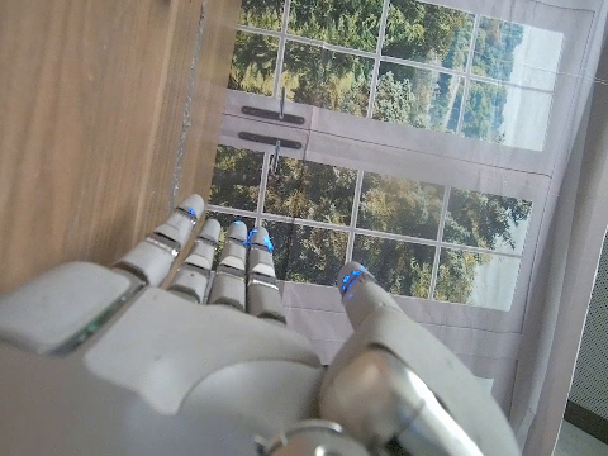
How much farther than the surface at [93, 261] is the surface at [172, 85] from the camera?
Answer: ~8.4 cm
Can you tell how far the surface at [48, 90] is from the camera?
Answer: ~9.4 cm
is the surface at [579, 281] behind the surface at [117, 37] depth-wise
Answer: yes
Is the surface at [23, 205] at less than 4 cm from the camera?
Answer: no
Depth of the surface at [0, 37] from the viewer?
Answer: ~7.4 cm
